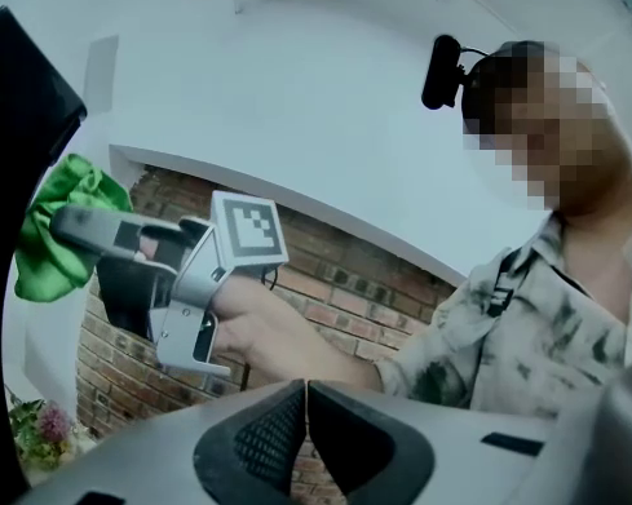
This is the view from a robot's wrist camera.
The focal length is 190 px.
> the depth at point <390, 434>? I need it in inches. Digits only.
1.8
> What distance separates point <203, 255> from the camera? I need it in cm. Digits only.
12.8
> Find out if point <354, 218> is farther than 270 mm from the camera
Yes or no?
Yes.
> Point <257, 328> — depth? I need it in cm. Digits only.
16.1
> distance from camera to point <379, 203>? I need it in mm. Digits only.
453
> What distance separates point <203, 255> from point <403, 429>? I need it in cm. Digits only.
14.9
